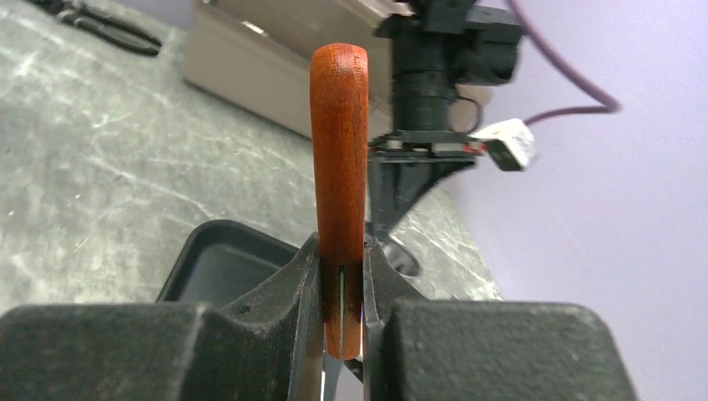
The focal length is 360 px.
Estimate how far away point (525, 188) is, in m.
0.613
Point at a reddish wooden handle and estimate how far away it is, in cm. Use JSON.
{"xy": [340, 60], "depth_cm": 8.7}
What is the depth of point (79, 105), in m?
0.371
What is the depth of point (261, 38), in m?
0.437
